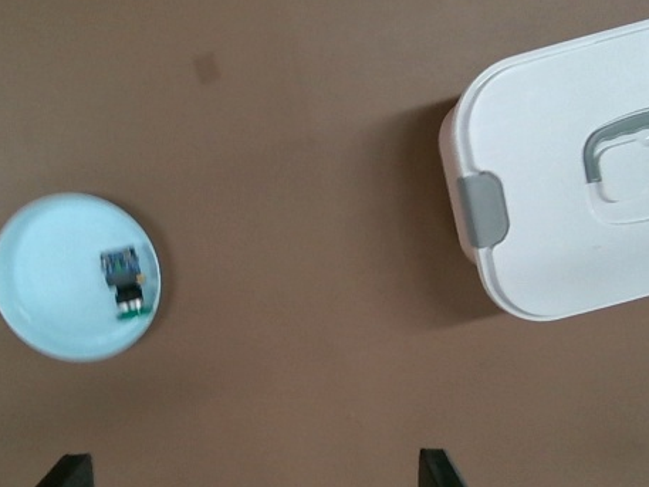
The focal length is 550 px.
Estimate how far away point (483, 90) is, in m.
0.458
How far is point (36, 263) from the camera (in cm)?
61.3
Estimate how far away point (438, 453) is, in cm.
14.3
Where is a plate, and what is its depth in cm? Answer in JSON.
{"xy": [33, 290], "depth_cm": 61.8}
